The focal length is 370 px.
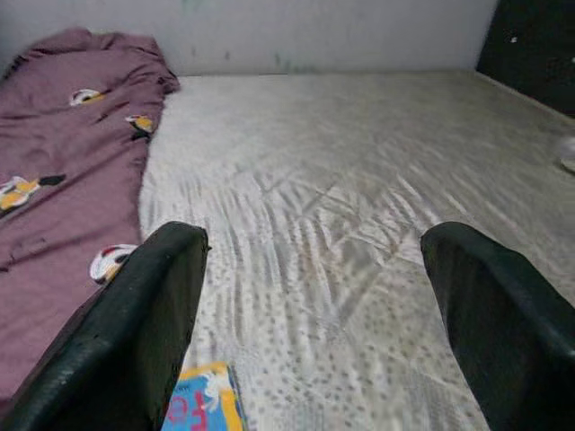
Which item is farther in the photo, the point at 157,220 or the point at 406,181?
the point at 406,181

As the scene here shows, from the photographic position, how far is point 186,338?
8.9 centimetres

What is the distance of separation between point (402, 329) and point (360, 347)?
0.227ft

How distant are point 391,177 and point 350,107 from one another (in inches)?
15.45

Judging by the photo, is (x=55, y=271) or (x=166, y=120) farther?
(x=166, y=120)

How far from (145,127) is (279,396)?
70.6 cm

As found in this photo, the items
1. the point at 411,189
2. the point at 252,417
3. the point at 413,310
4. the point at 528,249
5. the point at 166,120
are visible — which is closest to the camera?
the point at 252,417

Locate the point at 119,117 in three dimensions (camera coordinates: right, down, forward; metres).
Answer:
(-0.415, -0.233, 0.899)

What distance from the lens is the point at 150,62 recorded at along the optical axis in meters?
1.114

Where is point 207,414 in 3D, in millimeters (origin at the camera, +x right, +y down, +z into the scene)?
(-88, 221, 397)

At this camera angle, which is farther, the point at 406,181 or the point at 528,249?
the point at 406,181

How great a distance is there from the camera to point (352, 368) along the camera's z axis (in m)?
0.451

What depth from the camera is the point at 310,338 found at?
48.2 cm

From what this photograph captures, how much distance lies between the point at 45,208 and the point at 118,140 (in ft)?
0.810

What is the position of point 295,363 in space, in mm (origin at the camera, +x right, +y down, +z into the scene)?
(9, 189, 455)

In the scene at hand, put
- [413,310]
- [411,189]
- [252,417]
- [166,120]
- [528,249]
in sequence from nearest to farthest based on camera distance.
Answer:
1. [252,417]
2. [413,310]
3. [528,249]
4. [411,189]
5. [166,120]

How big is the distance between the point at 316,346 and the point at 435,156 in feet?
2.014

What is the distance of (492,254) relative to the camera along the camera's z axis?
0.078 meters

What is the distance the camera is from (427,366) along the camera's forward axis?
1.500 ft

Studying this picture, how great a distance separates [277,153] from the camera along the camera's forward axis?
2.834ft

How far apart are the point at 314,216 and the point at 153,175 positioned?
356 mm

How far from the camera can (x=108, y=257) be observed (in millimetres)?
556

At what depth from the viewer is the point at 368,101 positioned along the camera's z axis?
3.804ft
